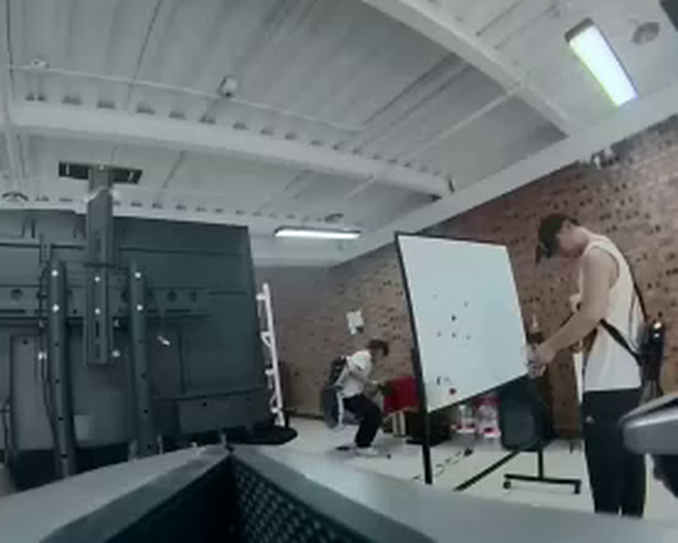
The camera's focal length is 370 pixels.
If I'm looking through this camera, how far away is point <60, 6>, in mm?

1259

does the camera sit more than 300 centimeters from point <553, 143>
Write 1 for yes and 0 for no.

1

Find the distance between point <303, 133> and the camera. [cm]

299.5

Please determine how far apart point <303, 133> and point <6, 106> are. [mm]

2204

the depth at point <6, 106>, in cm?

148.1

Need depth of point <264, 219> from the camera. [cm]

452.6

